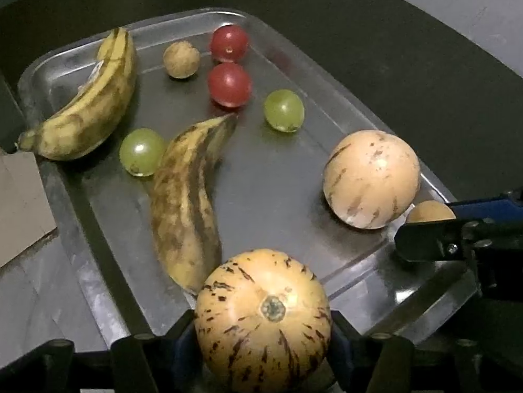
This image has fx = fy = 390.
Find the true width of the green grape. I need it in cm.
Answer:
~2.7 centimeters
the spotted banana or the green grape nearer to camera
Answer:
The spotted banana
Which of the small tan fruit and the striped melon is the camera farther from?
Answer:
The small tan fruit
